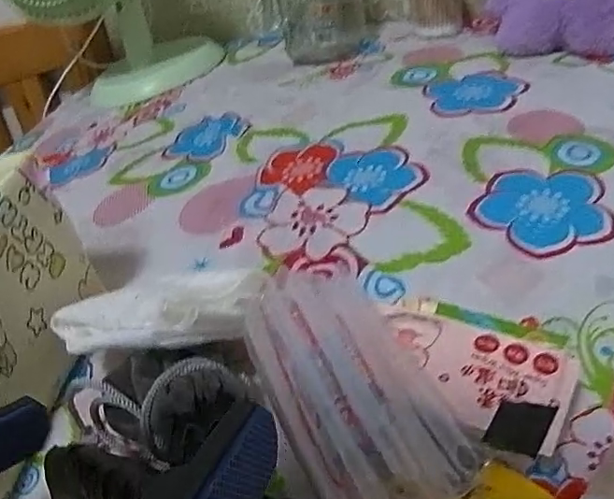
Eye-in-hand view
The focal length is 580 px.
the surface at x=130, y=11 observed depth (inches): 24.1
distant one of the surface at x=482, y=268, the surface at x=135, y=346: surface at x=482, y=268
the surface at x=78, y=447 camera depth (inches): 7.2
